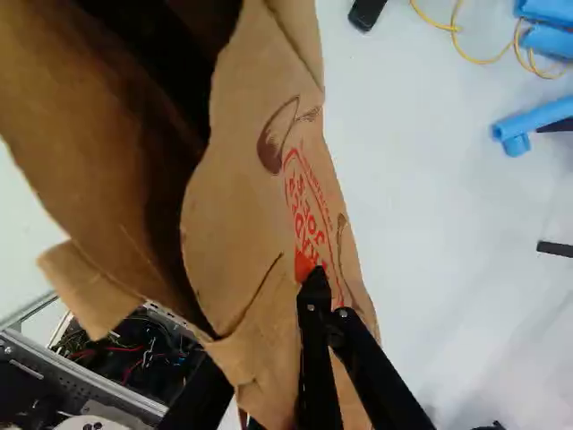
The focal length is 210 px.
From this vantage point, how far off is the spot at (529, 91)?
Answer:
62.9 centimetres
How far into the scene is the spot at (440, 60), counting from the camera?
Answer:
58.3 centimetres
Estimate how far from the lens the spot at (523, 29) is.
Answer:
57.6 centimetres
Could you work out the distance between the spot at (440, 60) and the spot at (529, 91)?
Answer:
32.4 centimetres
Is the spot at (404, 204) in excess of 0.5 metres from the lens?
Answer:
yes
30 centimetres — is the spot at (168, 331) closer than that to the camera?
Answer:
no
